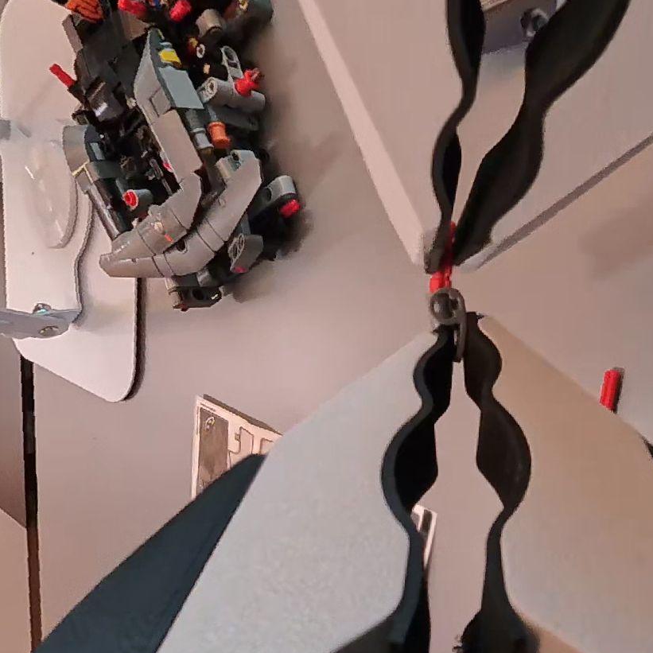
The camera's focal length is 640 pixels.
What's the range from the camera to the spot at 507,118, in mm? Estimated at 213 mm.
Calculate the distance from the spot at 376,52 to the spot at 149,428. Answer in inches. My estimate is 13.3 in.
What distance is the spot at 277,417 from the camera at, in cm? Maybe 31.0 cm.
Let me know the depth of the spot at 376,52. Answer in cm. About 9.0 cm from the camera.
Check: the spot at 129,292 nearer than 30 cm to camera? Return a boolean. false
